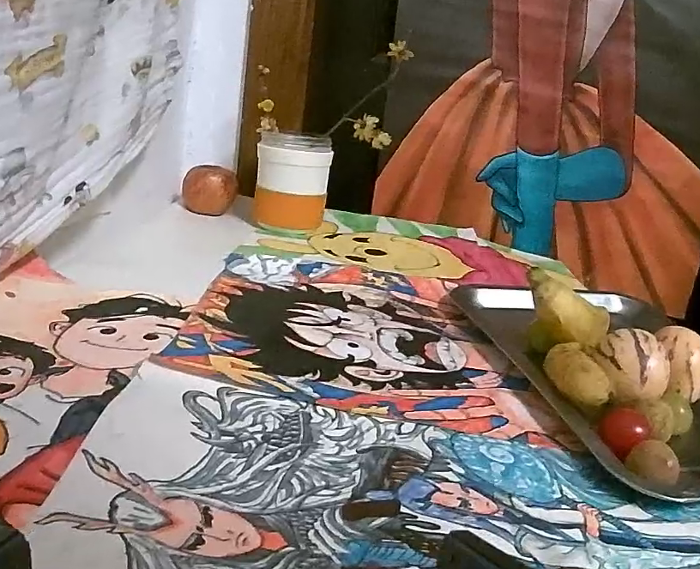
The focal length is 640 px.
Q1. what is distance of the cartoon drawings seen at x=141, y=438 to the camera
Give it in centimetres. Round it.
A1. About 25 centimetres.

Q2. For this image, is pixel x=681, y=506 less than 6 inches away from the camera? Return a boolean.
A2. False

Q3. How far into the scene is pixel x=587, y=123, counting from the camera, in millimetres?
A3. About 965 millimetres.

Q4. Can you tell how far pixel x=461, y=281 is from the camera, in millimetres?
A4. About 617 millimetres.

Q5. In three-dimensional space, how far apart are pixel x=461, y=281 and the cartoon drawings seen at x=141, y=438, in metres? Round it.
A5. About 0.42 metres.

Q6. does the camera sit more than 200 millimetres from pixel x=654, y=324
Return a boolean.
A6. True

